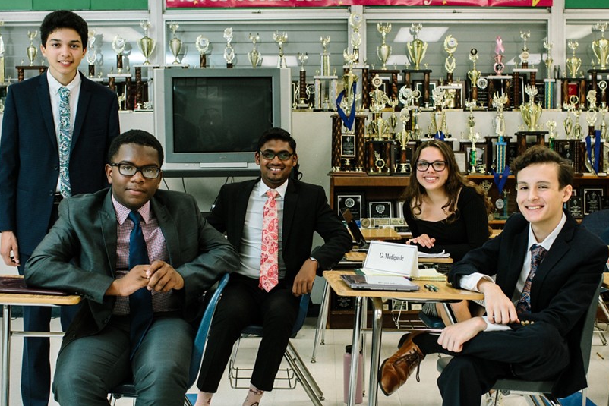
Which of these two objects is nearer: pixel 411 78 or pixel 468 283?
pixel 468 283

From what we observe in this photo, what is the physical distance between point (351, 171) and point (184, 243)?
3278 millimetres

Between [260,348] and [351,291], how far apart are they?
0.82 m

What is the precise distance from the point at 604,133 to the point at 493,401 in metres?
3.65

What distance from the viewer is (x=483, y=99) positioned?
240 inches

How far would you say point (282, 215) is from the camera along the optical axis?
11.1 feet

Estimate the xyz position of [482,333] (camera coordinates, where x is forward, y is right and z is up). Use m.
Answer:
(2.22, 0.53, -0.39)

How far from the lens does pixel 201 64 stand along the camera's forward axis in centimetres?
588

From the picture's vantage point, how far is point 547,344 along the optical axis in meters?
2.16

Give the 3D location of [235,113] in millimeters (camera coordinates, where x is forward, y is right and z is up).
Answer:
(5414, -488, 636)

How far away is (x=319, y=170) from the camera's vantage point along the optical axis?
20.0ft

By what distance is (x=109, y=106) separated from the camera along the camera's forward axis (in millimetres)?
3123

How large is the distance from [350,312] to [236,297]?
2656mm

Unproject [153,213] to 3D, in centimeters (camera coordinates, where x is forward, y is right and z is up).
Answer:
(256, -51, -4)

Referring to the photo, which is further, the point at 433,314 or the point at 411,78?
the point at 411,78

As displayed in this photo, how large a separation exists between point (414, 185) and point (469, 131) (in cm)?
218

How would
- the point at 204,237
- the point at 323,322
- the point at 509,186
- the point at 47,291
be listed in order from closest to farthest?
the point at 47,291 → the point at 204,237 → the point at 323,322 → the point at 509,186

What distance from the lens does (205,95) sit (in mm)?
5410

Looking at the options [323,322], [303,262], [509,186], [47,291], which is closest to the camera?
[47,291]

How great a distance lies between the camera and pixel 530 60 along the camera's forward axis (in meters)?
6.24

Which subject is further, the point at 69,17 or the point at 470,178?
the point at 470,178

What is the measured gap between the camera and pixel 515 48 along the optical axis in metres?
6.28

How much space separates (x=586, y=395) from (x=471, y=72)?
3.10 metres
